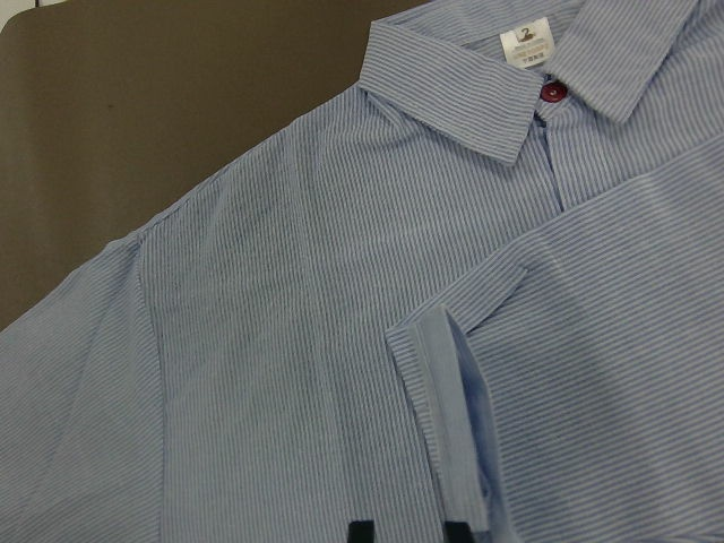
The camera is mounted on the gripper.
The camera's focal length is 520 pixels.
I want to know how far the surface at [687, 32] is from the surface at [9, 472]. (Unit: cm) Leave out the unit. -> 47.0
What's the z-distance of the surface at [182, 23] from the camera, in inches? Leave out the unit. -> 14.9
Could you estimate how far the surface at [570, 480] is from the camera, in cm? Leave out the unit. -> 22.6
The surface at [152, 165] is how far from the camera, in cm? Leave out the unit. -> 35.7
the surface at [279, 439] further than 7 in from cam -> Yep
